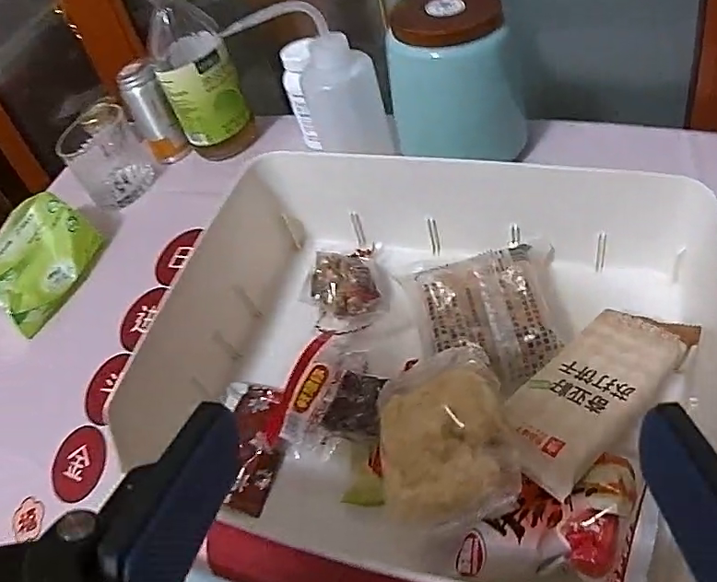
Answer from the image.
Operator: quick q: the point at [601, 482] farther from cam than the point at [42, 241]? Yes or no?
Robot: No.
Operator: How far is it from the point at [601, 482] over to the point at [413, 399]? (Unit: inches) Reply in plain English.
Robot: About 4.0 inches.
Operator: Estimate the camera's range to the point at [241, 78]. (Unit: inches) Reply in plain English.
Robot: The camera is 23.5 inches from the point at [241, 78].
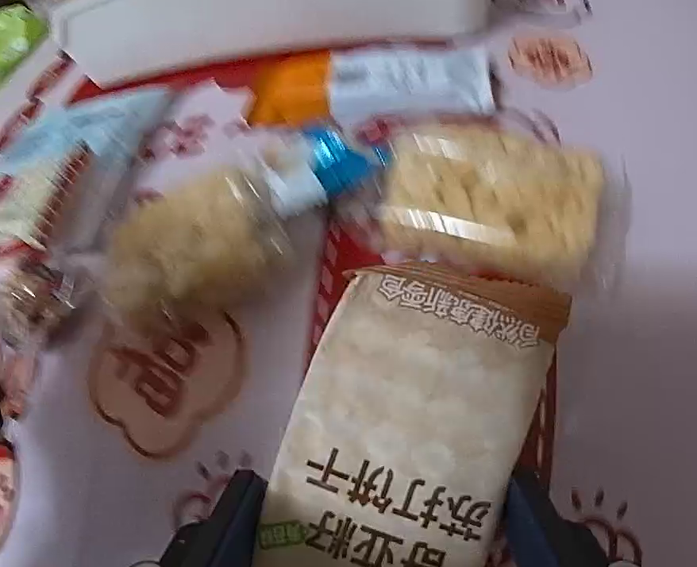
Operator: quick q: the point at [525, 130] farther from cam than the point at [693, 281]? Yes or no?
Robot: Yes.
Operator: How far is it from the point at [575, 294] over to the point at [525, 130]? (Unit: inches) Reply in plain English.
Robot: About 3.7 inches.
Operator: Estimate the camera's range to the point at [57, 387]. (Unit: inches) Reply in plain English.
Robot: The camera is 8.1 inches from the point at [57, 387].
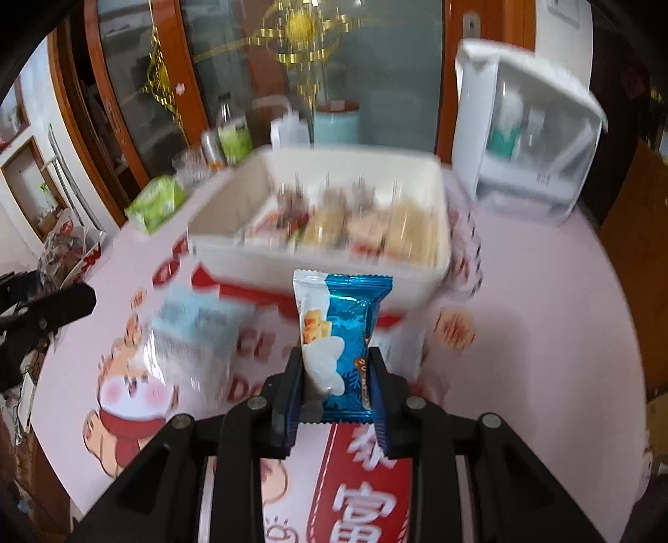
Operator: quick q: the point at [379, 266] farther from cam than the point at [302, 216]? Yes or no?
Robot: No.
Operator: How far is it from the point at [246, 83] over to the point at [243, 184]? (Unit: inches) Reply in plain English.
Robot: About 13.3 inches.
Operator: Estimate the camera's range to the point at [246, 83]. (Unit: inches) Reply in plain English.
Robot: The camera is 17.5 inches from the point at [246, 83].
